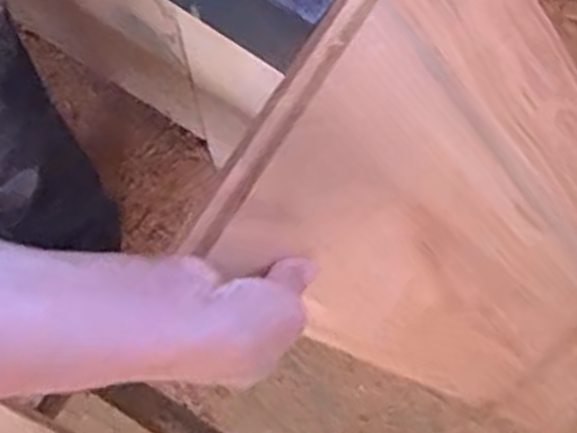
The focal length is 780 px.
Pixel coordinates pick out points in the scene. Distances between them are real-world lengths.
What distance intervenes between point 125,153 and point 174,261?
90.9 cm

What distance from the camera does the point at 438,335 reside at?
65.4cm

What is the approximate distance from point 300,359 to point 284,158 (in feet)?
2.746

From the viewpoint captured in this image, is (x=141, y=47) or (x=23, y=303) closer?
(x=23, y=303)

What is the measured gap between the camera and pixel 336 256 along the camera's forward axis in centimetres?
51.1

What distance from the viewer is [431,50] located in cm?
48.7

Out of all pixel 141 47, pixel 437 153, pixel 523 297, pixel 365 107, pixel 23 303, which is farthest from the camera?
pixel 141 47

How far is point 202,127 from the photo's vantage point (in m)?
1.142

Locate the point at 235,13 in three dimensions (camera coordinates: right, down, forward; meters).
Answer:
(-0.038, -0.148, 0.561)

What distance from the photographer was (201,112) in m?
1.081

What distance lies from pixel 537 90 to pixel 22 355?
0.409m

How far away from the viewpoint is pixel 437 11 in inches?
18.65

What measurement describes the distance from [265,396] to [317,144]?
32.20 inches

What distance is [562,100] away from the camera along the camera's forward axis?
0.605 meters

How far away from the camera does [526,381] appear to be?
816 millimetres

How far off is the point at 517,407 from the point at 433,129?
1.410 feet

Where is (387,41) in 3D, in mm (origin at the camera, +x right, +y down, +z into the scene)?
(60, -105, 456)

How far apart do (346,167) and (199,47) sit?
43.5 cm

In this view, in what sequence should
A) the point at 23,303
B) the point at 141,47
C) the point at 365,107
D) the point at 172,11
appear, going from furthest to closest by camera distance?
the point at 141,47
the point at 172,11
the point at 365,107
the point at 23,303

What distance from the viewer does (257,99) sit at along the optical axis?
2.873 ft

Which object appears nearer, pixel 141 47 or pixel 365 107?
pixel 365 107

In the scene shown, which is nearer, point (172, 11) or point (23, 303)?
point (23, 303)

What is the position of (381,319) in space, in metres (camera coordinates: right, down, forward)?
(0.070, 0.075, 0.583)
